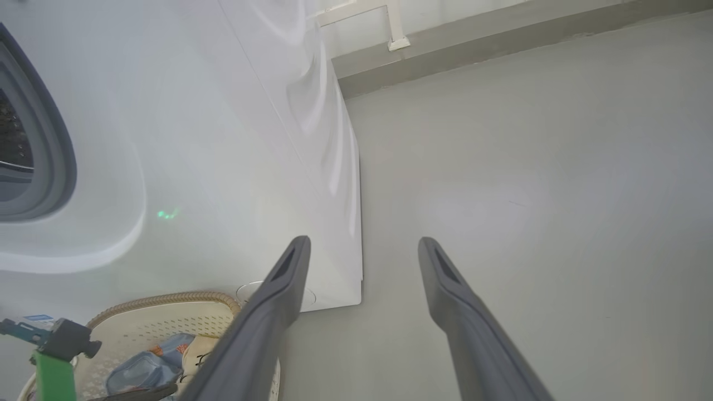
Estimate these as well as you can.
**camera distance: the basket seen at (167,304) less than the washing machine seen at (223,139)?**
no

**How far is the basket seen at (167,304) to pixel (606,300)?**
The distance is about 58.9 cm.

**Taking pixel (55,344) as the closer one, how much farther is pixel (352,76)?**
Depth difference is 68.1 cm.

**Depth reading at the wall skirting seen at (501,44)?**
Roughly 82.6 cm.

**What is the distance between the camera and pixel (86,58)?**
About 17.4 cm.

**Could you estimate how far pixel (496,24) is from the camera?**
Close to 84.9 cm.

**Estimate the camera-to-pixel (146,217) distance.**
26.2 cm or so.

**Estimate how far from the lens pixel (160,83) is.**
It's about 17.2 cm away.

